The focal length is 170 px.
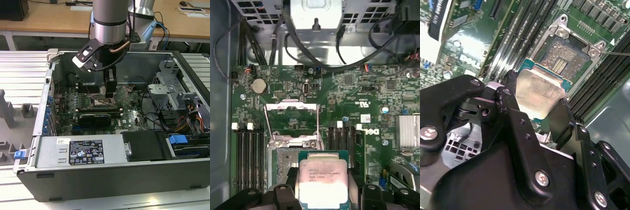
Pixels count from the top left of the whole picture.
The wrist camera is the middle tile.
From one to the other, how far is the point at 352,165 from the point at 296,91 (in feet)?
0.41

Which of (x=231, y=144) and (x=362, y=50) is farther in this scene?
(x=362, y=50)

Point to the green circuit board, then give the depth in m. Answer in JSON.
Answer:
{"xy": [371, 87], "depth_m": 0.233}

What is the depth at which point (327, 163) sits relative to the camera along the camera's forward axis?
0.16 m

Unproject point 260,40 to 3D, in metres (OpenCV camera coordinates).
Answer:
(-0.083, -0.098, 0.262)

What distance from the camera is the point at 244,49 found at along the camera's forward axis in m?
0.26

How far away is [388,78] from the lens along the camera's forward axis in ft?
0.79

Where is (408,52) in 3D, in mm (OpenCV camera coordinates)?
(130, -73, 242)

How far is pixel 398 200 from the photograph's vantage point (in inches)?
4.08

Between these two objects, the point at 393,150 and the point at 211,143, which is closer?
the point at 211,143

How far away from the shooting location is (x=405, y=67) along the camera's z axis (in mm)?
227

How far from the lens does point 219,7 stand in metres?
0.21

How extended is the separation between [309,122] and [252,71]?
0.10 metres

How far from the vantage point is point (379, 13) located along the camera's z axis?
8.95 inches

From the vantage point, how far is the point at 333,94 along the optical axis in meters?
0.24

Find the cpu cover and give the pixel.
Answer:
(292, 106)

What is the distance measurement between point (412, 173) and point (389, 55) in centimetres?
16.4

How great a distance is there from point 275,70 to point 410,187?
0.691ft

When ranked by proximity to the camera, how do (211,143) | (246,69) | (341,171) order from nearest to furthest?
(341,171), (211,143), (246,69)
